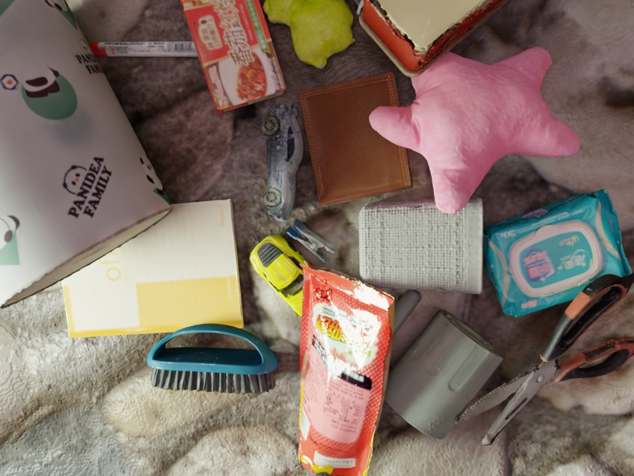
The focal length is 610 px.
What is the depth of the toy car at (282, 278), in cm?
64.7
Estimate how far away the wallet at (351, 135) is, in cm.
62.3
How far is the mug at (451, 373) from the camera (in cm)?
62.4
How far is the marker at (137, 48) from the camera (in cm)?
64.3
